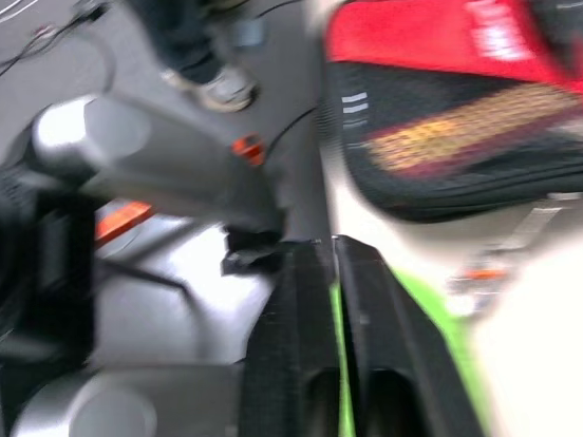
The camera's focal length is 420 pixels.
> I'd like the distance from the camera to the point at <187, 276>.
41.2 in
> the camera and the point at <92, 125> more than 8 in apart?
Yes
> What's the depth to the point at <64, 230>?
13.1 in
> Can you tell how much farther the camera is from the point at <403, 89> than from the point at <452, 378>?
5.4 in
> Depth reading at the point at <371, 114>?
7.8 in
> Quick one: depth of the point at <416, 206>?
7.4 in
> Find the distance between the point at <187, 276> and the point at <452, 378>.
40.6 in
